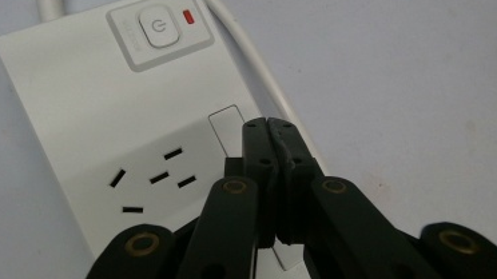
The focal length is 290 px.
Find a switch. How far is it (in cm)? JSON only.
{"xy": [156, 28], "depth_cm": 12.2}
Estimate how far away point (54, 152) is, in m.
0.109
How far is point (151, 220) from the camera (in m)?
0.113
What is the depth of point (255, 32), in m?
0.158
